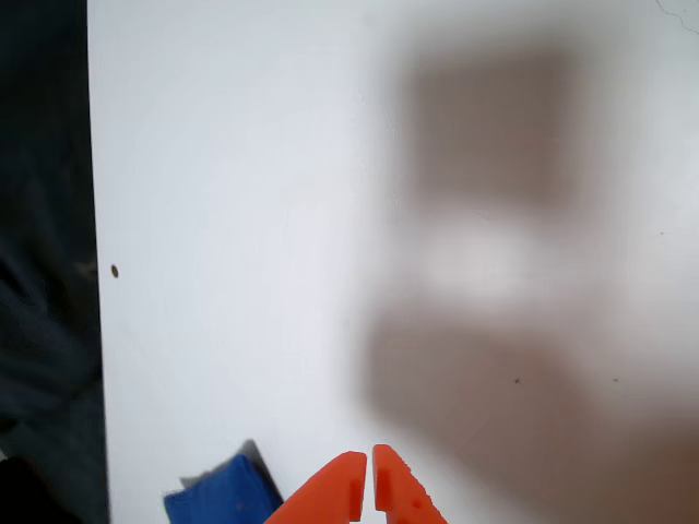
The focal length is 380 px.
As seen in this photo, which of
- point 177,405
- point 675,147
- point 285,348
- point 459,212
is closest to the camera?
point 675,147

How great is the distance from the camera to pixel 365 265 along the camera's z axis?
0.382 feet

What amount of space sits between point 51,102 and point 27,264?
0.152 metres

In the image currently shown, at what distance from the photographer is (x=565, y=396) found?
83 mm

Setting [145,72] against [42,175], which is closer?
[145,72]

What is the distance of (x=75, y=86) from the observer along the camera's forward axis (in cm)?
27.6

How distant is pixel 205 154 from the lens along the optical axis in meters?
0.154

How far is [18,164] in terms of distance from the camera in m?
0.292

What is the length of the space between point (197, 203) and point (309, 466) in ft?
0.401

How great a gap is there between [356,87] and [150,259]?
0.144 metres

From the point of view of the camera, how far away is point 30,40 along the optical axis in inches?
9.84

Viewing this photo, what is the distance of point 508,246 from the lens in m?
0.085

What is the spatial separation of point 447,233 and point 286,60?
0.076 metres

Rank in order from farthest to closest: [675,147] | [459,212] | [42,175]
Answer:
[42,175] → [459,212] → [675,147]

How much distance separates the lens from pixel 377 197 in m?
0.108

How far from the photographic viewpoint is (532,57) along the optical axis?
7.5 cm

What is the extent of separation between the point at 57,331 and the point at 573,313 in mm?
473

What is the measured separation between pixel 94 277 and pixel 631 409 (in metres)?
0.422

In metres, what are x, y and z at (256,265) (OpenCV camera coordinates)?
(-0.037, -0.001, 0.153)

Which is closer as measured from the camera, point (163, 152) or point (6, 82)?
point (163, 152)

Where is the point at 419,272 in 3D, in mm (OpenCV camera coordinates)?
(20, 1, 103)

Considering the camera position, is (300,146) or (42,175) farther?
(42,175)

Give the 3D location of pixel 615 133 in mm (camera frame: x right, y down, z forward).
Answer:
(50, -25, 70)
